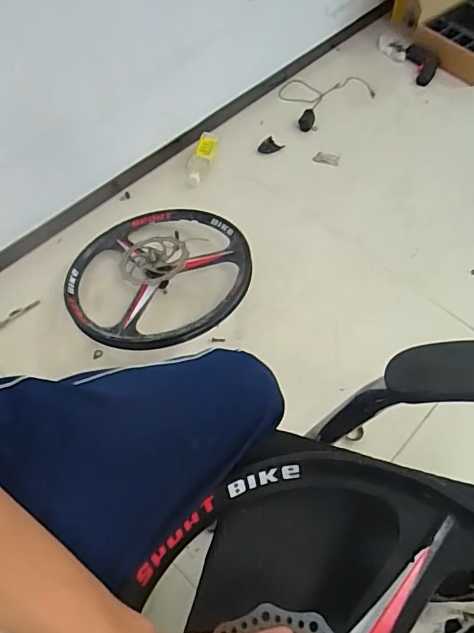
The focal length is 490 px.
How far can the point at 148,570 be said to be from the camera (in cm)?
47.1

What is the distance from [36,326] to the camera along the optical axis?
1131mm

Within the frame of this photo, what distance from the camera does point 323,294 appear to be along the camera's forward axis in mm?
1215

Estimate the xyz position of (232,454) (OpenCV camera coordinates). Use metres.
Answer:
(-0.004, 0.136, 0.486)

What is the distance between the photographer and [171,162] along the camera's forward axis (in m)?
1.344

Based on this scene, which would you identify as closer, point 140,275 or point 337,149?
point 140,275

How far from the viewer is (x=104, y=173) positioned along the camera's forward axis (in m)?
1.289

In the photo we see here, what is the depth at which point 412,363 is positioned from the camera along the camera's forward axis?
0.377 meters

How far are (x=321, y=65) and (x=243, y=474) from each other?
166.2 cm

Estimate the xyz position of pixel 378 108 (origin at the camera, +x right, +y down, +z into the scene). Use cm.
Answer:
(40.7, -59.5, 145.2)

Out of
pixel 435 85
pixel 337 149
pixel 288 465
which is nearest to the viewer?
pixel 288 465

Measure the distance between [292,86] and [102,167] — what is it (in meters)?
0.701

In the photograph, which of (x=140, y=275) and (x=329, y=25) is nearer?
(x=140, y=275)

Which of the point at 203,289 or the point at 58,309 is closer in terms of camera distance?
the point at 58,309

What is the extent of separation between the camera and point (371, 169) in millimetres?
1354

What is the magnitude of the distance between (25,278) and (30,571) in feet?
3.105

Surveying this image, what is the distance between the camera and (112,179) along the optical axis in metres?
1.306

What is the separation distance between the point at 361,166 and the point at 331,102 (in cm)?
26.0

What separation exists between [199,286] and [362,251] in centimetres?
40.7

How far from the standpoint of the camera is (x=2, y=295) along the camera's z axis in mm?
1125

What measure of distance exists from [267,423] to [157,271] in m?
0.610

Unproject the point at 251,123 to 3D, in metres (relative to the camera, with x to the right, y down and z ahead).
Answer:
(0.041, -0.571, 1.490)

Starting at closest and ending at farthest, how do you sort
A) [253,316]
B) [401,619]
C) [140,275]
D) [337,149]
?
[401,619] → [140,275] → [253,316] → [337,149]
